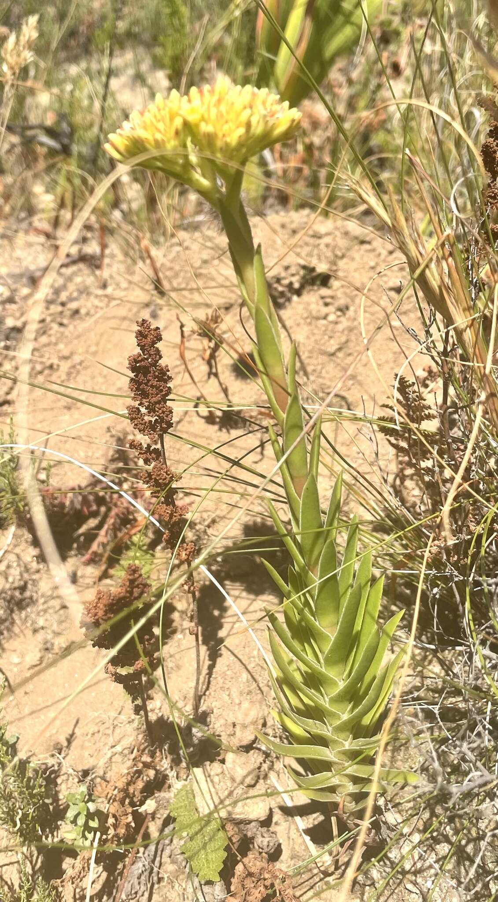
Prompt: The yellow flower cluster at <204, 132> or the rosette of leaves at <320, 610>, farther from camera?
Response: The rosette of leaves.

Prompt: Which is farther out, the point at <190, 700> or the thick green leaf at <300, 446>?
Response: The point at <190, 700>.

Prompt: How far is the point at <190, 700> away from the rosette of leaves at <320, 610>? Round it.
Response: Approximately 8 cm.

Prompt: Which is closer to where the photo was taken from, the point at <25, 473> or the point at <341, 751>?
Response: The point at <341, 751>.

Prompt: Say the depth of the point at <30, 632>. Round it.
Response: Approximately 28 cm.

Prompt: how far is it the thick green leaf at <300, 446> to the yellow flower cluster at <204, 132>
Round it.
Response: Approximately 8 cm.

